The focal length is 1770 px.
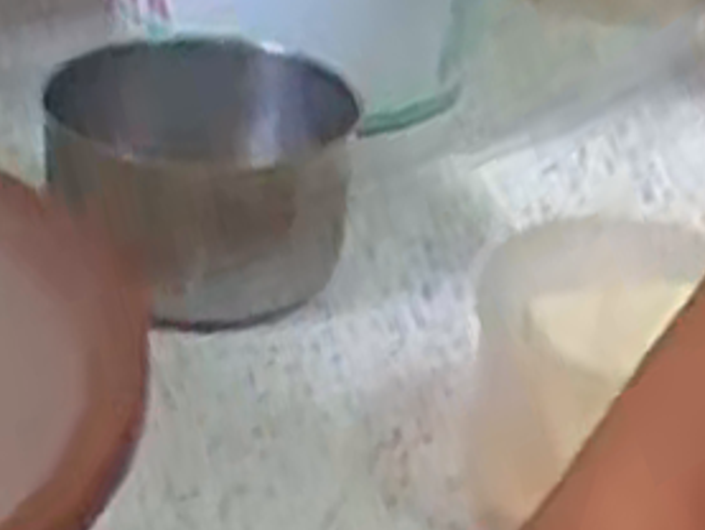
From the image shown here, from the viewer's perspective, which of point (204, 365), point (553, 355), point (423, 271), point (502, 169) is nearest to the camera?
point (553, 355)

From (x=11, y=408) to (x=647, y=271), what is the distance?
0.808 ft

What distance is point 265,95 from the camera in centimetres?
82.0

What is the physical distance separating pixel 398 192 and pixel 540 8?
0.25 m

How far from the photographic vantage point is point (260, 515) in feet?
2.12

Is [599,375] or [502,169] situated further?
[502,169]

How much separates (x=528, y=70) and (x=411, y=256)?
28.2 cm

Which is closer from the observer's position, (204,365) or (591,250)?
(591,250)

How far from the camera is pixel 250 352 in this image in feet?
2.43

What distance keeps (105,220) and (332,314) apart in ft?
0.42

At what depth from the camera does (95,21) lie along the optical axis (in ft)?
3.39

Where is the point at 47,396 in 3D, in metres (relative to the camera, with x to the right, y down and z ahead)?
(-0.118, 0.051, 0.688)

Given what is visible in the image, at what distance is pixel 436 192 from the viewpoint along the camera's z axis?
0.88 metres

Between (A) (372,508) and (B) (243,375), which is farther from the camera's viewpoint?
(B) (243,375)

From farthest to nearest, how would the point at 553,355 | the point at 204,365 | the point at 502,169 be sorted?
the point at 502,169
the point at 204,365
the point at 553,355

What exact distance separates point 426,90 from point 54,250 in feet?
0.88

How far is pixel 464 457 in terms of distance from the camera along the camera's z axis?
0.65 m

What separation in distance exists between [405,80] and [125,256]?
219 mm

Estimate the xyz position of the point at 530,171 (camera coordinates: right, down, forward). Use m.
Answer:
(0.092, -0.048, 0.911)

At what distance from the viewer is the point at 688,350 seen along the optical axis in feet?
1.38

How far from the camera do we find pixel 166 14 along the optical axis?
831 mm

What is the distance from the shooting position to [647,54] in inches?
40.93

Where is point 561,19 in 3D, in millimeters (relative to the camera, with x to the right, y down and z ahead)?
(127, -150, 1076)
